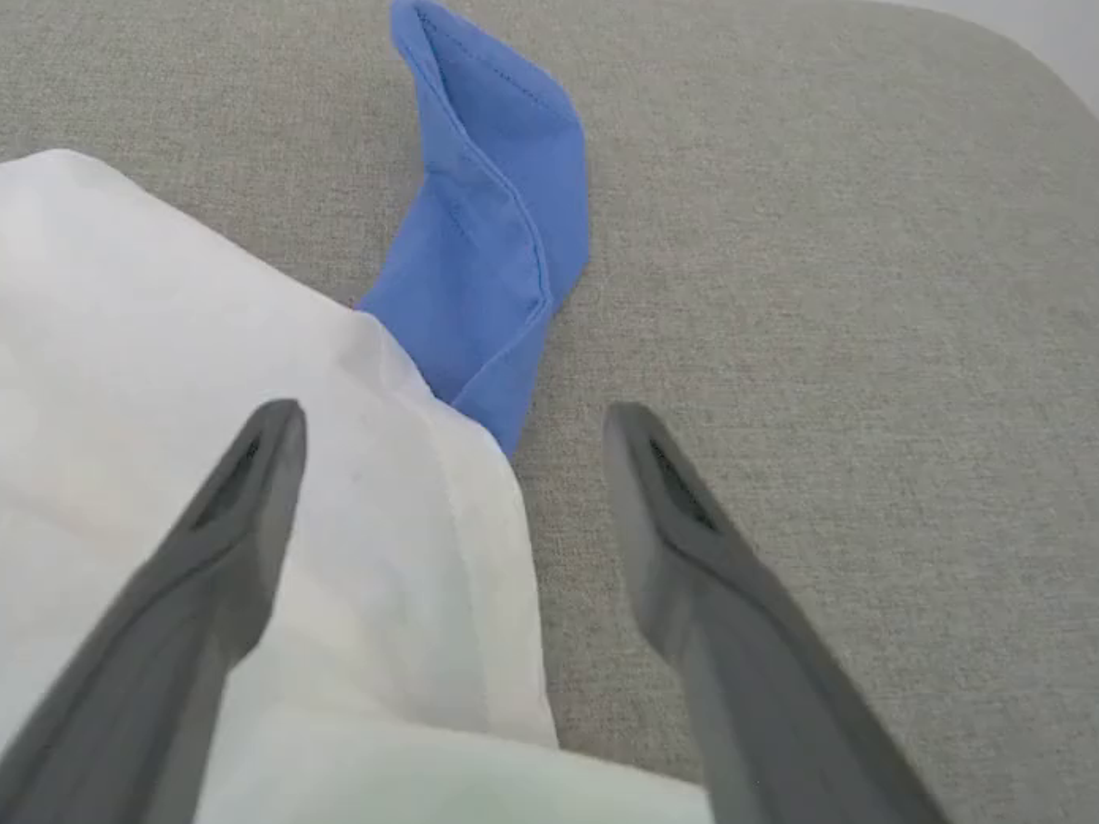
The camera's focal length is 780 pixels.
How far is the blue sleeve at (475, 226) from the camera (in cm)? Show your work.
True span ≈ 6.0 cm
Edge pixels: (404, 218), (588, 239)
Apparent span = √((588 − 404)² + (239 − 218)²) = 185 px
Depth = focal length × true span / apparent span = 780 × 6.0 / 185 = 25.3 cm
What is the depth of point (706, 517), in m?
0.087
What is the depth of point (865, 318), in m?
0.258
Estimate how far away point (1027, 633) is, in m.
0.200
